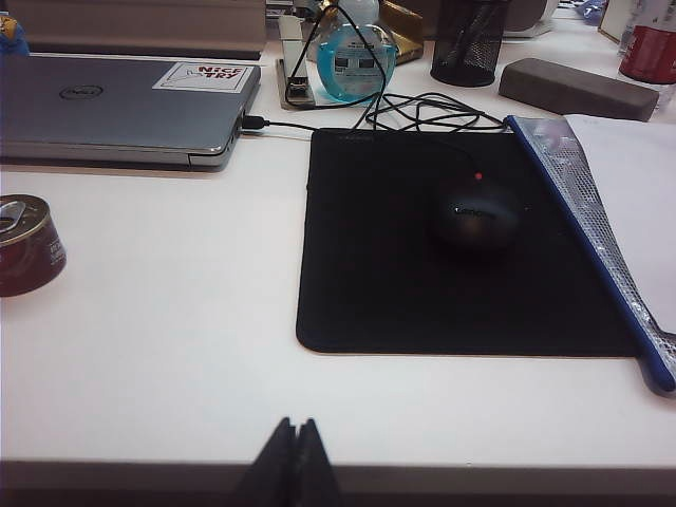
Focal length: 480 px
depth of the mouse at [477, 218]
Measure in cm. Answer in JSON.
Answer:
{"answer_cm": 31.6}
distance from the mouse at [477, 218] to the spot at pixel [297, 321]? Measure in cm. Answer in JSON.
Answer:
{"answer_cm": 13.7}
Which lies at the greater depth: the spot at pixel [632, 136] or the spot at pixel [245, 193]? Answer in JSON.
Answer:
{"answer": "spot at pixel [632, 136]"}
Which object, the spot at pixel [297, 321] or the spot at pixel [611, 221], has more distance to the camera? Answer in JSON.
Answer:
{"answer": "spot at pixel [611, 221]"}
